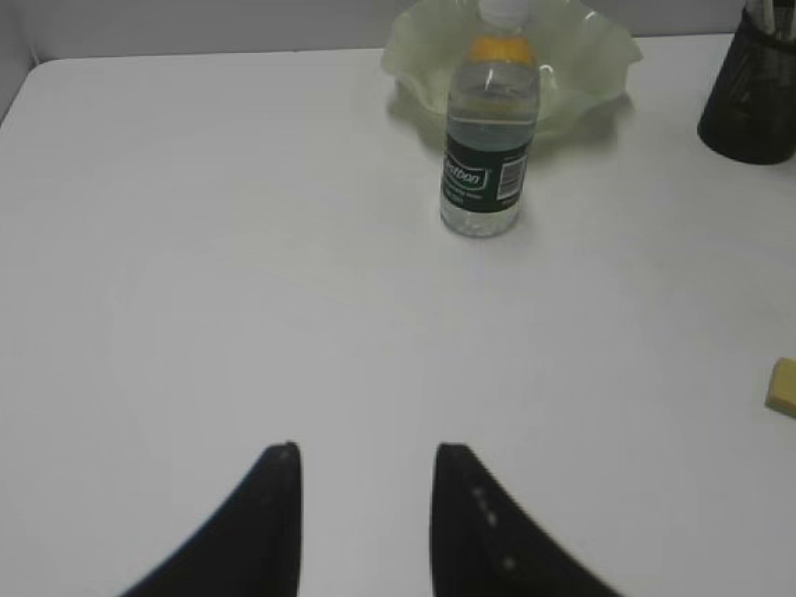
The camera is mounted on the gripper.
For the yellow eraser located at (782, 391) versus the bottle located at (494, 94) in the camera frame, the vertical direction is down.
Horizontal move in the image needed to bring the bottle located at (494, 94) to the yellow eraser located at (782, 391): right.
